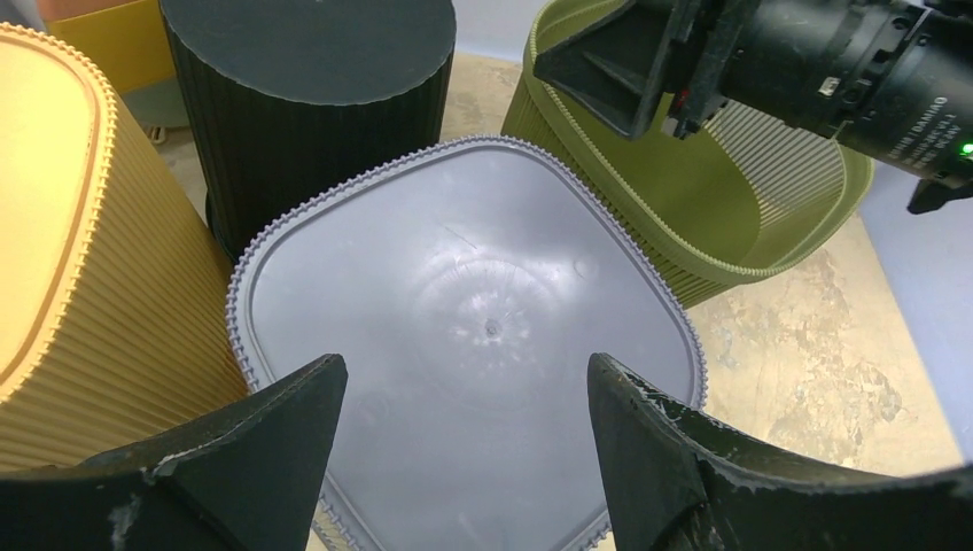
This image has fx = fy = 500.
To center on the green basket @ (x=731, y=200), the arm must translate right.
To center on the black container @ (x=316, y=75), the arm must translate left.
The forward distance from the fingertips along the gripper's pointing direction to the black container is 207 mm.
